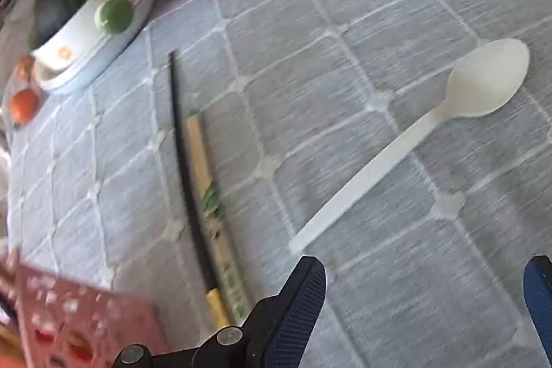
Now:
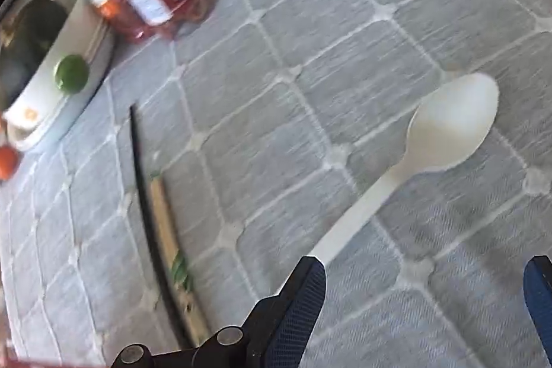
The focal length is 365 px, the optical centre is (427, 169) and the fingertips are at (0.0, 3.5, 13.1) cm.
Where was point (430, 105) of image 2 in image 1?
[467, 64]
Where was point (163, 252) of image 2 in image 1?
[196, 183]
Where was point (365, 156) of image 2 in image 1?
[407, 102]
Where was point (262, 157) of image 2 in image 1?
[306, 100]
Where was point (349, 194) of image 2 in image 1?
[390, 133]
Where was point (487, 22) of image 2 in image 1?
[518, 2]
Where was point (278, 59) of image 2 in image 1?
[326, 18]
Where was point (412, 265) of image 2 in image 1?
[446, 197]
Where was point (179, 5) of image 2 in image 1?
out of view
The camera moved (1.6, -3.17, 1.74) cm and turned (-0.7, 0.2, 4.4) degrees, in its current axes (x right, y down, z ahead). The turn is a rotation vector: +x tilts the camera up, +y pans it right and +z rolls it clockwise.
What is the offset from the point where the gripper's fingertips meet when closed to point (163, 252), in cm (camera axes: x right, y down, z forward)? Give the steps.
Match in image 1: (196, 183)
Lens distortion: too large to triangulate
Depth ≈ 16.9 cm
Right of the camera ≈ -15.4 cm
Down from the camera ≈ 4.9 cm
Offset = (right, down, depth) - fingertips = (-15.4, 4.9, 16.9) - (0.0, 3.5, 13.1) = (-15.4, 1.4, 3.8) cm
Between the fingers? no
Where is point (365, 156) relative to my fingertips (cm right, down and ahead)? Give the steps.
Match in image 1: (407, 102)
Lens distortion: small
Corrected for the turn = (407, 102) rotated by (0.7, -0.2, -4.4) degrees = (400, 99)
Disparity in y = 99 - 156 = -57 px
Pixels from centre = 99 - 169 = -70 px
Depth = (focal length × move down - pixels from centre × move ahead) / disparity = (365 × (-3.17) - (-70) × 1.74) / (-57) = (-1157.05 - (-121.8)) / (-57) = -1035.25 / (-57) = 18.2 cm
Right of the camera = (x - centre x) × depth / focal length = (365 - 427) × 18.2 / 365 = -3.1 cm
Down from the camera = (y - centre y) × depth / focal length = (156 - 169) × 18.2 / 365 = -0.6 cm
Offset = (right, down, depth) - fingertips = (-3.1, -0.6, 18.2) - (0.0, 3.5, 13.1) = (-3.1, -4.1, 5.1) cm
Between the fingers? no
